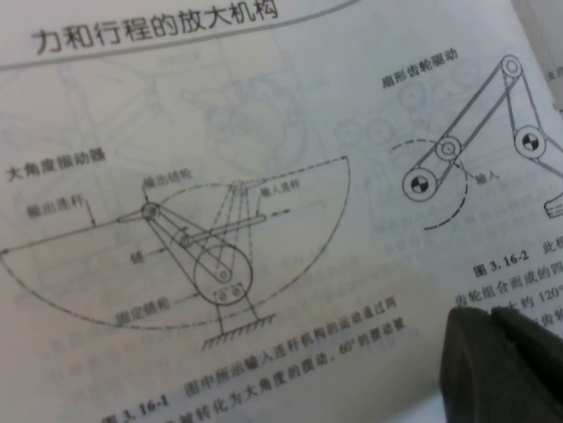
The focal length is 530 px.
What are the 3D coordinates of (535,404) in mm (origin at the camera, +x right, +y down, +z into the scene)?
(37, 27, 77)

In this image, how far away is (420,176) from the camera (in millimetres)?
135

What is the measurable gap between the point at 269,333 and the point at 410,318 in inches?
1.36

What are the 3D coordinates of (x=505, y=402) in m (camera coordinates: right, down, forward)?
(0.033, 0.026, 0.077)

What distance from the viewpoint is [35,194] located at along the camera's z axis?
113mm

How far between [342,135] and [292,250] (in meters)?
0.032

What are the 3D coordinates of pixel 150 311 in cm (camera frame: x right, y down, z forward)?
(-2.7, 2.0, 11.3)

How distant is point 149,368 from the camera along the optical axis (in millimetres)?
111

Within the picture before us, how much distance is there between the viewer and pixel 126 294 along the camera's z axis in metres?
0.113

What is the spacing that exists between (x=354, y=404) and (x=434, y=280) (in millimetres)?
35

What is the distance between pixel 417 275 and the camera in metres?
0.129

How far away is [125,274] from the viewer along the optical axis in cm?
11.4

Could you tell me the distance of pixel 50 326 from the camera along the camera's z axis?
0.109m

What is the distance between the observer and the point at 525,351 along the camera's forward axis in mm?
94

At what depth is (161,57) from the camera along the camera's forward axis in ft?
0.412

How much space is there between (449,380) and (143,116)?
8.7 centimetres

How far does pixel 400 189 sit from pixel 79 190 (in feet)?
0.248

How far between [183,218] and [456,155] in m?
0.072
